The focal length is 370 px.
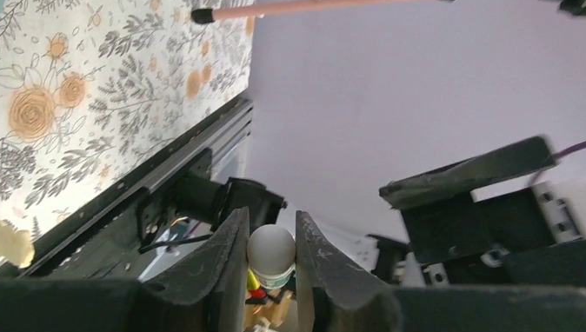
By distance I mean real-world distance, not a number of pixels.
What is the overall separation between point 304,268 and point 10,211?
288 mm

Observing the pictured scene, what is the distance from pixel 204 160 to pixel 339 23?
35.5cm

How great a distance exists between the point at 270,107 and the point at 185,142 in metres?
0.295

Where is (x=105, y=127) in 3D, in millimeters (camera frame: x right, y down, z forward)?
(-184, -38, 358)

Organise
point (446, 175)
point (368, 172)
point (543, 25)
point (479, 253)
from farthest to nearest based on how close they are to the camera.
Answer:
1. point (368, 172)
2. point (543, 25)
3. point (479, 253)
4. point (446, 175)

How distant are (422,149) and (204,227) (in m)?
0.451

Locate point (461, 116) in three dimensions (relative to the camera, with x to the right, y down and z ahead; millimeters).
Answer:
(314, -92, 714)

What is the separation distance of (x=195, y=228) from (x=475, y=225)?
1.497 feet

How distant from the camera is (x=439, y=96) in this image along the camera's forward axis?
70.8 centimetres

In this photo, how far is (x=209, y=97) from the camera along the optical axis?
1.905 ft

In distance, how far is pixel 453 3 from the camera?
2.090ft

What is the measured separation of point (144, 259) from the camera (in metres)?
0.493

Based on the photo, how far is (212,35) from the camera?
21.04 inches

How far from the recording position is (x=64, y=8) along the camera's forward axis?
0.276 m

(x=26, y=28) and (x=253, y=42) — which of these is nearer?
(x=26, y=28)

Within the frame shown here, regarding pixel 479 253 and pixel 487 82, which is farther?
pixel 487 82

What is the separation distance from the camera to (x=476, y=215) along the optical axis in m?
0.251

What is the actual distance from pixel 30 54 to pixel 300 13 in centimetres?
53.1

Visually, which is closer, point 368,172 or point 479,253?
point 479,253

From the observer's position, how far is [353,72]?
0.727 metres

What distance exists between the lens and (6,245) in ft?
0.809

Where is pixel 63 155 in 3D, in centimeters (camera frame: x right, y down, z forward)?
(-19.8, -0.9, 31.2)

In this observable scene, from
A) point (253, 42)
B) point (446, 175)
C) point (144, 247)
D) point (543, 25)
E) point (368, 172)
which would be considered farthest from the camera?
point (368, 172)
